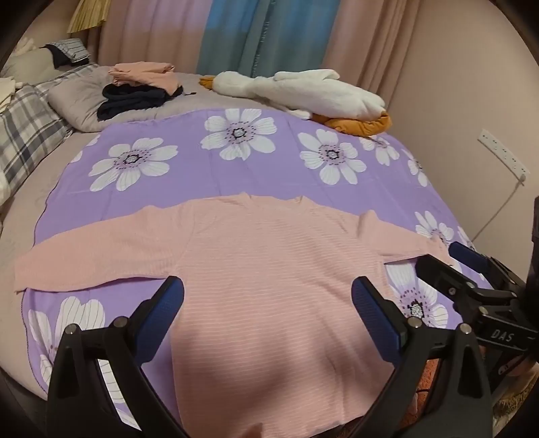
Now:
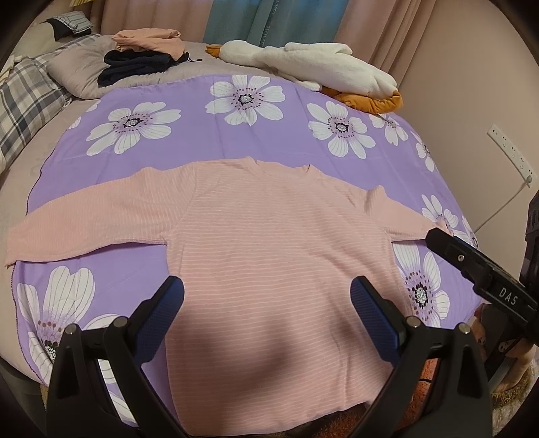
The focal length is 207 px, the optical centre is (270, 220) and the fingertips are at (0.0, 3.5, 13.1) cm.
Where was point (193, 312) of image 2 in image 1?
[198, 339]
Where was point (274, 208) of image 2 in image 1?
[268, 241]
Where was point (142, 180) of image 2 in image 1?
[144, 218]
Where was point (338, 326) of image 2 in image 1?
[332, 347]
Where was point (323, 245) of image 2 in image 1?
[316, 273]
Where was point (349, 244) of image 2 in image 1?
[341, 270]
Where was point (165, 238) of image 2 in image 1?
[169, 273]
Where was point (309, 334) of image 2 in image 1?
[305, 355]
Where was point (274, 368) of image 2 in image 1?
[272, 387]
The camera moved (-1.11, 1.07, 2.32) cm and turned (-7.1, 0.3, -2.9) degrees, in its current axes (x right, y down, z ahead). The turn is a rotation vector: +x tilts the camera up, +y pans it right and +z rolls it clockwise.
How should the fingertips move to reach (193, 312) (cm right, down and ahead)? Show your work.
In image 1: (198, 339)
Lens distortion: too large to triangulate
Depth by eye ≈ 19.4 cm
Right of the camera ≈ -8.1 cm
Down from the camera ≈ 9.8 cm
From the fingertips = (right, down, depth) − fingertips = (-8.1, 9.8, 19.4) − (0.0, 3.5, 13.1) = (-8.1, 6.3, 6.3) cm
Is that point where the fingertips would close? no
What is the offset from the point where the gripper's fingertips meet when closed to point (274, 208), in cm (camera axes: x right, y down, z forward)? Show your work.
In image 1: (268, 241)
Lens distortion: small
Without the rotation = (268, 241) rotated by (7.1, -0.3, 2.9) degrees = (267, 215)
Disparity in x = 267 − 274 = -7 px, too small to triangulate
Depth by eye ≈ 31.7 cm
Right of the camera = (x − centre x) × depth ÷ focal length = (274 − 270) × 31.7 ÷ 207 = 0.6 cm
Down from the camera = (y − centre y) × depth ÷ focal length = (208 − 220) × 31.7 ÷ 207 = -1.8 cm
From the fingertips = (right, down, depth) − fingertips = (0.6, -1.8, 31.7) − (0.0, 3.5, 13.1) = (0.6, -5.3, 18.6) cm
Is that point where the fingertips would close? no
